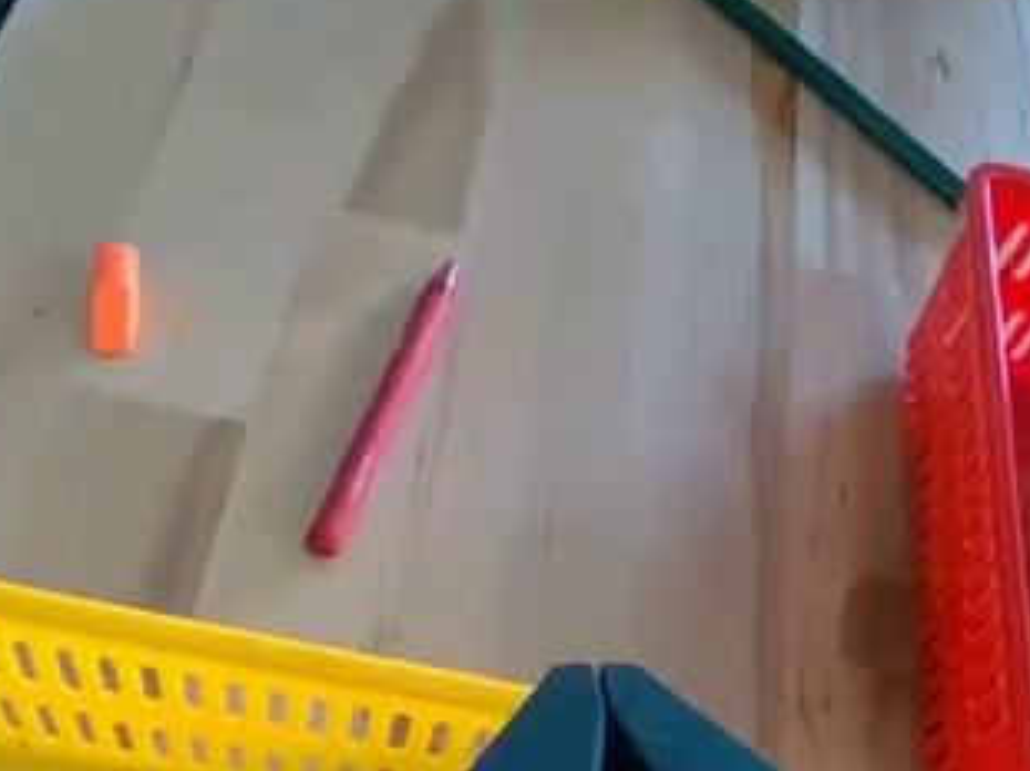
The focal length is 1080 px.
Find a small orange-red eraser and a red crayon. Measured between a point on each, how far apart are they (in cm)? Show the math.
Small orange-red eraser: pixel (111, 307), depth ≈ 24.9 cm
Red crayon: pixel (340, 510), depth ≈ 23.9 cm
Gap across the image ≈ 7.3 cm
Depth gap = 24.9 − 23.9 = 1.0 cm
Total distance = √(gap across the image² + depth gap²) = √(7.3² + 1.0²) = 7.4 cm
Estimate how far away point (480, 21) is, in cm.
32.4
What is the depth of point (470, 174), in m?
0.295
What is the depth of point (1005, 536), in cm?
20.8
